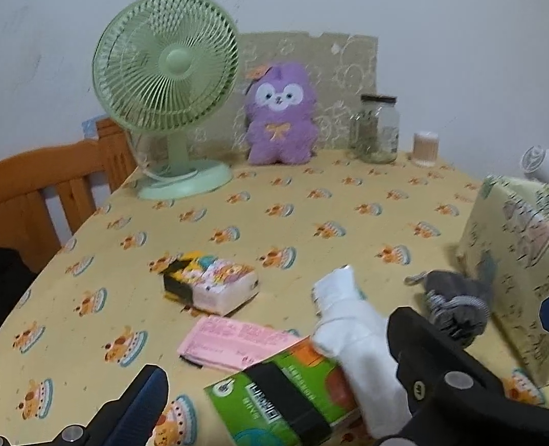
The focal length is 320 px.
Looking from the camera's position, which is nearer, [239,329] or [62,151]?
[239,329]

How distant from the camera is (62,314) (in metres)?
0.247

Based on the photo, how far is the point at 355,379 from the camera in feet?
0.430

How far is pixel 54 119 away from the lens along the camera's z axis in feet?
2.036

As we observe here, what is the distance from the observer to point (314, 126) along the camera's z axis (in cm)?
60.7

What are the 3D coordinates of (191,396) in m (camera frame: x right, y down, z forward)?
(-0.054, 0.107, 0.172)

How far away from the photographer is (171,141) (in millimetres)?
510

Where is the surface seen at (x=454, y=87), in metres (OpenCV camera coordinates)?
(0.436, -0.363, 0.646)

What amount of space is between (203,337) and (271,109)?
0.483m

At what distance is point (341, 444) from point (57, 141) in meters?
0.848

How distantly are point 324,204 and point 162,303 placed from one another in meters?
0.255

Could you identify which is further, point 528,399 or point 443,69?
point 443,69

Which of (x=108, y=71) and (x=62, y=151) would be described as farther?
(x=62, y=151)

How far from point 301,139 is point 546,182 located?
62.0cm

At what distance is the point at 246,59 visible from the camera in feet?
2.047

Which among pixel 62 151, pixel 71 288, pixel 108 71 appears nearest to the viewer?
pixel 71 288

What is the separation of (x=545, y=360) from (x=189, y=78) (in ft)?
1.590

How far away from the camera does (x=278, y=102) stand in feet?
1.909

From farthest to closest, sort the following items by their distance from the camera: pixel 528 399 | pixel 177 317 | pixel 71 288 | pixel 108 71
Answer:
pixel 108 71 → pixel 71 288 → pixel 177 317 → pixel 528 399

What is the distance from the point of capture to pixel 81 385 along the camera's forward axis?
0.175 m

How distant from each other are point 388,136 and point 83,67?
0.700m

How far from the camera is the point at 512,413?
1.58 inches

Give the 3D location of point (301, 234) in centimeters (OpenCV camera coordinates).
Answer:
(3.0, 1.3, 35.1)
